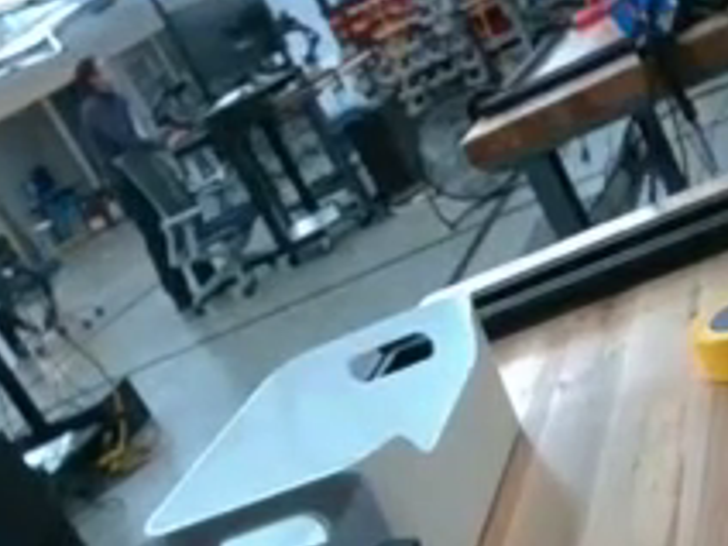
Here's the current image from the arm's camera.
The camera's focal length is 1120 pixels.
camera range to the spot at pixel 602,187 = 198.5 centimetres
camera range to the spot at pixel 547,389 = 67.0 centimetres
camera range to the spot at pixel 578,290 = 78.2 centimetres
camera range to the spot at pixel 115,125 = 536.4 centimetres
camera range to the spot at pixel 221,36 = 539.2 centimetres
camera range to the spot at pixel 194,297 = 538.4 centimetres
